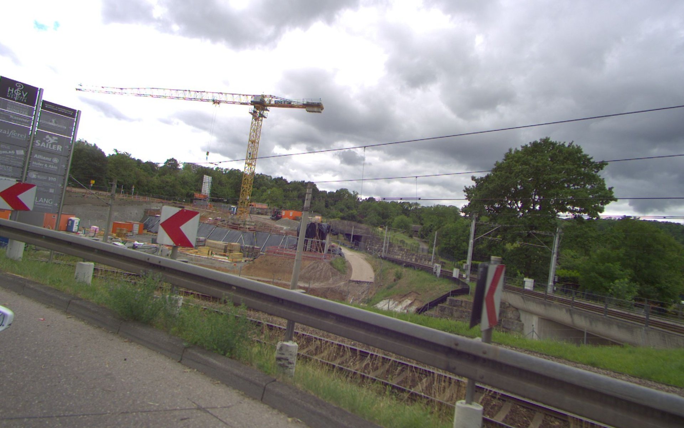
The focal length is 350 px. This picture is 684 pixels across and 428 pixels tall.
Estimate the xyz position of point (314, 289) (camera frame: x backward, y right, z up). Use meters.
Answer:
(-43.56, -3.61, -7.84)

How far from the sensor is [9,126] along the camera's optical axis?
7.17m

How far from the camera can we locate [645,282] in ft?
158

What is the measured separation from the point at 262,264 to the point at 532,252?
3712cm

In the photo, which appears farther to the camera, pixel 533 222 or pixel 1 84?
pixel 533 222

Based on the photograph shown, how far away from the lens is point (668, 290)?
4699cm

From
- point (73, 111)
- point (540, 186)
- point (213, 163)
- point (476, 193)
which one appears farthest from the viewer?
point (476, 193)

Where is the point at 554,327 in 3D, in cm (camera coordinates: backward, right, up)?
(-2580, 1549, -736)

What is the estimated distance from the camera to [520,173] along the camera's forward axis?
138ft

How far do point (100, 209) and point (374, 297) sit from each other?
2402 inches

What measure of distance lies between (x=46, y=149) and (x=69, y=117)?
812 mm

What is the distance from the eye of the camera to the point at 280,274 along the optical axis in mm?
46204

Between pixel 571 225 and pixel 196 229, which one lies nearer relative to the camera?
pixel 196 229

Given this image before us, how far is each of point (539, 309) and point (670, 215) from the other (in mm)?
18664

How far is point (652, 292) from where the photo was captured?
46.6 meters

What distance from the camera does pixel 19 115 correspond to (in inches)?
287

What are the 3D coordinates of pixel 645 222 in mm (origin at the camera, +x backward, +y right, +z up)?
(-49639, 42675, 95)

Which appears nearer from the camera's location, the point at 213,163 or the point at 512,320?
the point at 213,163

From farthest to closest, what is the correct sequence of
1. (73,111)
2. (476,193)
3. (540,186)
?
(476,193) → (540,186) → (73,111)

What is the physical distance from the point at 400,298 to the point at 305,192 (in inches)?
755

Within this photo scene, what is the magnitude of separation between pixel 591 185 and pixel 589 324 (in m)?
30.5

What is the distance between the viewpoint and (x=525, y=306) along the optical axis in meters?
27.0

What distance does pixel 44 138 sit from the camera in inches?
298
